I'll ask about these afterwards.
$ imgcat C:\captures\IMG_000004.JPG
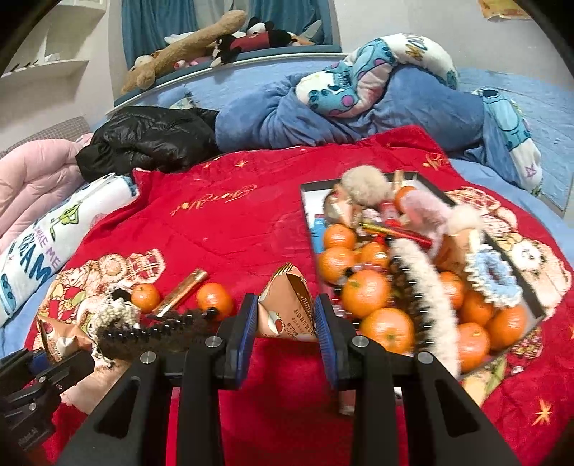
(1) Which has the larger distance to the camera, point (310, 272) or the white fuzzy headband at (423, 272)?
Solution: point (310, 272)
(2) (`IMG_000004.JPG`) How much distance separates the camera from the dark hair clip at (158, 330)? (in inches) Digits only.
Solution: 6.4
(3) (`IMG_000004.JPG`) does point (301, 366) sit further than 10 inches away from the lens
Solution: No.
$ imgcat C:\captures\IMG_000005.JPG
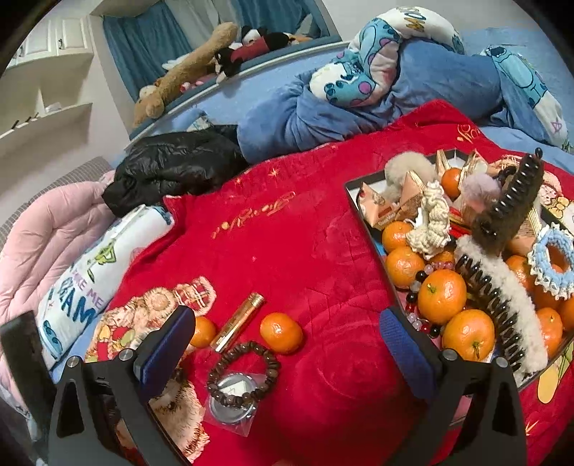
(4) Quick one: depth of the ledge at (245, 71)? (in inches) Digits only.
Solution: 35.2
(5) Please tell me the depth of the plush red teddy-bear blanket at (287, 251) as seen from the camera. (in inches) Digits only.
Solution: 11.8
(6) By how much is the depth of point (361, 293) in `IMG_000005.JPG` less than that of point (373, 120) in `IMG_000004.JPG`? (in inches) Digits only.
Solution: 14.1
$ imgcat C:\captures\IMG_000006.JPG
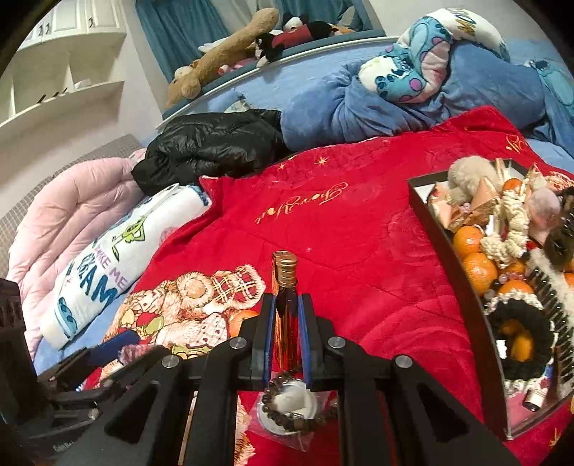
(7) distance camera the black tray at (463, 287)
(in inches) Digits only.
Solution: 5.3
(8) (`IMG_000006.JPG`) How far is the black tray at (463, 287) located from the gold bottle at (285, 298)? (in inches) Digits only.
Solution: 5.7
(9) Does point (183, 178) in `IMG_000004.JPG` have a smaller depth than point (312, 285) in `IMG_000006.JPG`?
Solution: No.
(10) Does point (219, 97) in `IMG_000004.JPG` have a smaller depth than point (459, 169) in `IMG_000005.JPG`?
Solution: No.
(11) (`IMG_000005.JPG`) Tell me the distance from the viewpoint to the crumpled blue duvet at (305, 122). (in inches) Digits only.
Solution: 23.3
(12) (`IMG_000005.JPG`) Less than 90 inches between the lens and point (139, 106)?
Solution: Yes.
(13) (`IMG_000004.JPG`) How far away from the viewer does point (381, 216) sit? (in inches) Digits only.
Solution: 9.8
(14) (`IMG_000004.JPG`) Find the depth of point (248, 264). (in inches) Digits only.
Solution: 10.5
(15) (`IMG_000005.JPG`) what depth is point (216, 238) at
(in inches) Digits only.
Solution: 16.5
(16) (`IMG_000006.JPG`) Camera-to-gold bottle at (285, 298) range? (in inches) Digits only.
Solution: 4.7
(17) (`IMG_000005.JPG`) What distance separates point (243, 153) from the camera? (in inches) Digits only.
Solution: 29.6
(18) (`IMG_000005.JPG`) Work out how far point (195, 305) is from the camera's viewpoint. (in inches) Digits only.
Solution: 11.0
